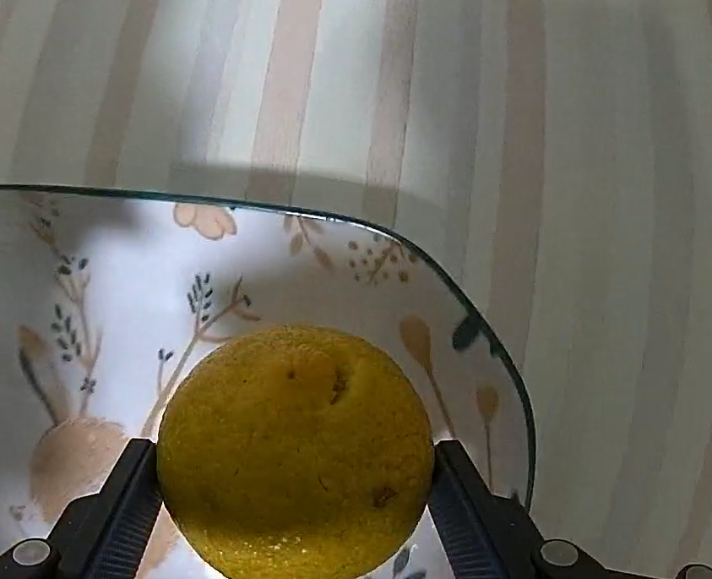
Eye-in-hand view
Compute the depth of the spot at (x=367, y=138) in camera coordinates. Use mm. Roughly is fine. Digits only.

165

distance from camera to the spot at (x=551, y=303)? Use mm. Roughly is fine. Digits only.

160

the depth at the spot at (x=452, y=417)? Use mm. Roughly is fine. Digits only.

144

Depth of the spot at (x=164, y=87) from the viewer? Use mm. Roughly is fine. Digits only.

170

